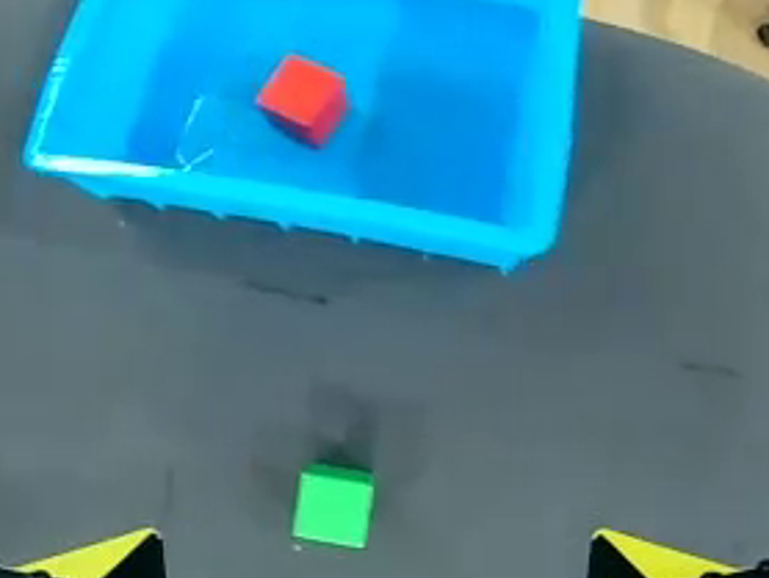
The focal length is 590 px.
The green cube at (x=333, y=513) won't move. To reach it, does the red cube at (x=308, y=98) go up or down in the image?
[A] up [B] down
B
Is the width of the green cube at (x=333, y=513) greater than 20 millimeters?
[A] No [B] Yes
B
